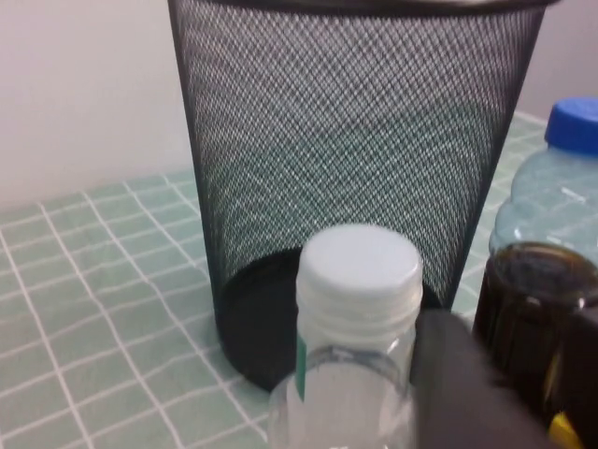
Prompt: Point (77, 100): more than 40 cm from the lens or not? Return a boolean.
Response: true

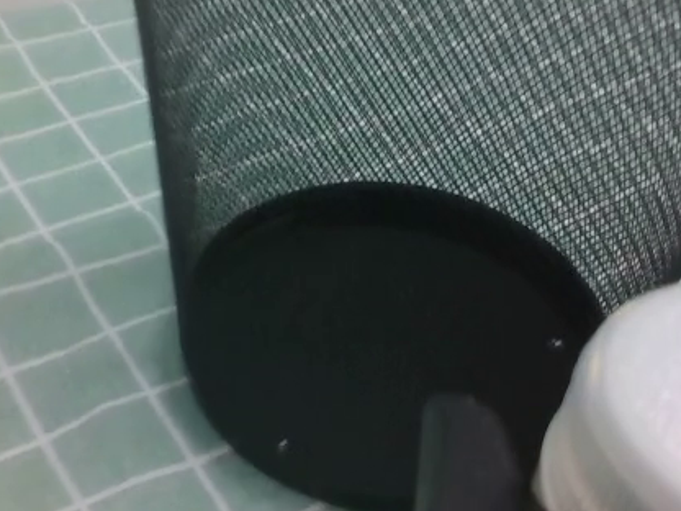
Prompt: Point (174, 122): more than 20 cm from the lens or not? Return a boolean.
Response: true

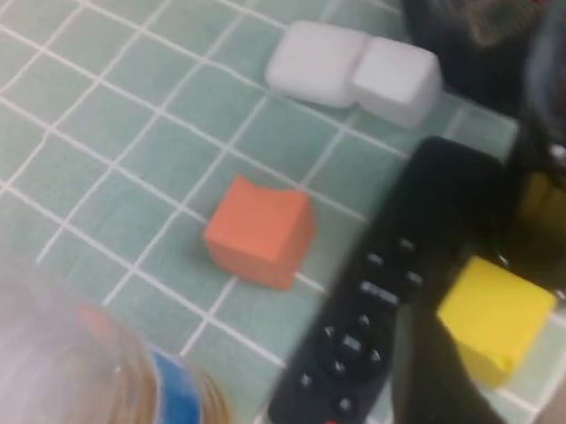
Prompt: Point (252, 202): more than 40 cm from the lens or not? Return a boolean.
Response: false

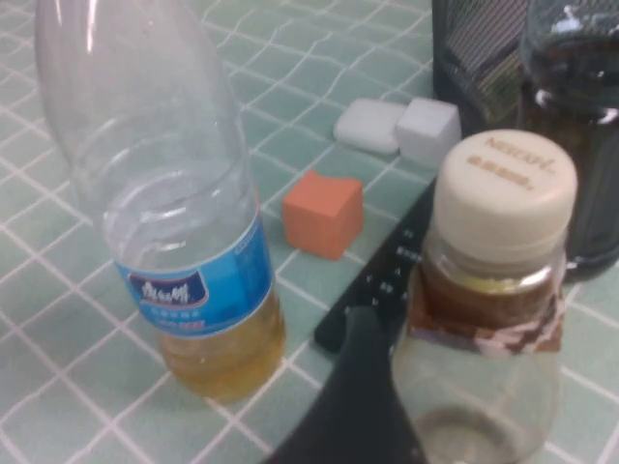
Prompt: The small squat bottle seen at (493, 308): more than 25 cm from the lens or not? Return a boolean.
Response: false

